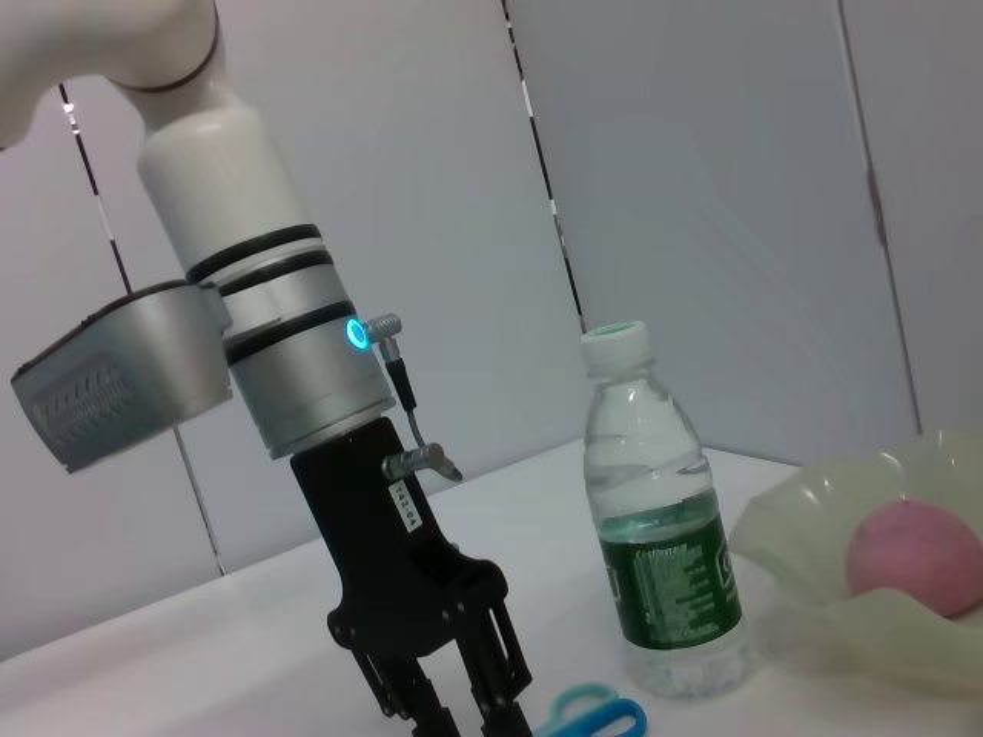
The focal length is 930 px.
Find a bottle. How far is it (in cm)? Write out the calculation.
Position in the image: (647, 467)
Edge pixels: (614, 326), (697, 698)
Apparent span = sqrt((697 - 614)**2 + (698 - 326)**2) = 381 px
Real span ~ 17.8 cm
Distance from the camera = focal length * real span / apparent span = 930 * 17.8 / 381 = 43.4 cm
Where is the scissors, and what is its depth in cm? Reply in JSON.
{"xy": [608, 707], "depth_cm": 44.0}
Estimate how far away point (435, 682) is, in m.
0.522
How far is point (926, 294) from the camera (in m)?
0.560
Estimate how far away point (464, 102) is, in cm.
88.2
